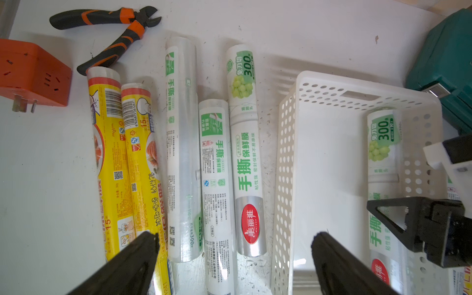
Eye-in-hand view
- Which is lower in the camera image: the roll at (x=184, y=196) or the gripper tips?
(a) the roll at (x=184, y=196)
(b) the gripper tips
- b
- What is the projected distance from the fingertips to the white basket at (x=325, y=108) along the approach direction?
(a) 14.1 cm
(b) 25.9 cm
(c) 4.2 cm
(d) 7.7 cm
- b
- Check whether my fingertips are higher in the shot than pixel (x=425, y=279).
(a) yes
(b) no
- a
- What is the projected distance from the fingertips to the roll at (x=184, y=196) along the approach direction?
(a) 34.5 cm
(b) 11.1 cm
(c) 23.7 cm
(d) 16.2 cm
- b
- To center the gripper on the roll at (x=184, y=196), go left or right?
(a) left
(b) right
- a
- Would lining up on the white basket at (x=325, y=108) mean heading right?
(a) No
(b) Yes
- b
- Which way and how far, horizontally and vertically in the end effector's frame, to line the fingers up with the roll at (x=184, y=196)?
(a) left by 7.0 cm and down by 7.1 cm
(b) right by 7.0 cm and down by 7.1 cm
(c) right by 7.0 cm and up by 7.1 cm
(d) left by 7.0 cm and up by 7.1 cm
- a
